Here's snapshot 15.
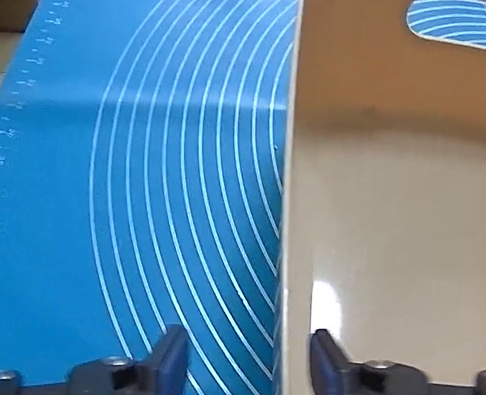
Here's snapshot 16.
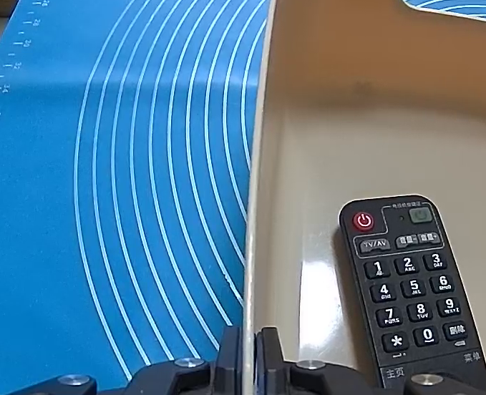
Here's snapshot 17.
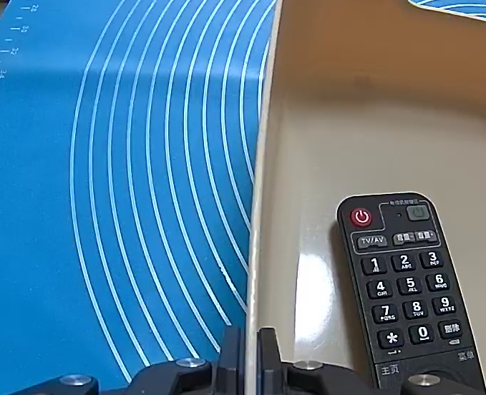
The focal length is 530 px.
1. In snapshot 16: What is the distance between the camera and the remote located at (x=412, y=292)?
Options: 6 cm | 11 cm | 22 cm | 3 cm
22 cm
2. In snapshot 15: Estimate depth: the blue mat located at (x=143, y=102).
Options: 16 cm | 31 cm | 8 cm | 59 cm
31 cm
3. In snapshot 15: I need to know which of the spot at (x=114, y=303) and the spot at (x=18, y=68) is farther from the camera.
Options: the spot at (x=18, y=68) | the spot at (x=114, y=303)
the spot at (x=18, y=68)
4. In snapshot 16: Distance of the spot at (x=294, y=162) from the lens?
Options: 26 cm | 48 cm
26 cm
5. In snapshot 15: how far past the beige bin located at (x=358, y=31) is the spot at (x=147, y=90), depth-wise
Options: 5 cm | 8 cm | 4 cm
5 cm
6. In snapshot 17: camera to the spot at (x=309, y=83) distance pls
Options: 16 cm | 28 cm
28 cm
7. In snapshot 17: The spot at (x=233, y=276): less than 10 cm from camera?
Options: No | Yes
No
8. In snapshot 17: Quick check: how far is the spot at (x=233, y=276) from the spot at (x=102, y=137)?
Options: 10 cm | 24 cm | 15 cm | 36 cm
10 cm
